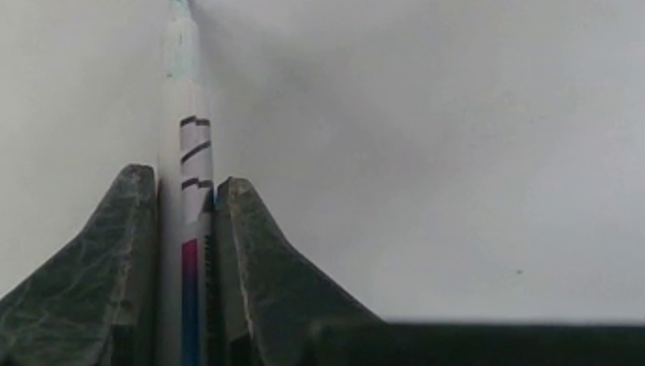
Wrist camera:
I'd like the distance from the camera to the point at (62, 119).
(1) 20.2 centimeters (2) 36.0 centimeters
1
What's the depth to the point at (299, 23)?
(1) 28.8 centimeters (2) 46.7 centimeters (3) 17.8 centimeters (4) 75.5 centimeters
3
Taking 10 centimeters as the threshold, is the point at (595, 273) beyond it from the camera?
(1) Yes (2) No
1
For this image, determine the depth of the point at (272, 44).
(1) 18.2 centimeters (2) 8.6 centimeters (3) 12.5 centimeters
1
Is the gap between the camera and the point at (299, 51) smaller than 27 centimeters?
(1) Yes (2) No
1
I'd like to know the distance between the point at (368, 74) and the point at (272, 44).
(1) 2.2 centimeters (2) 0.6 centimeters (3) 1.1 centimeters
1
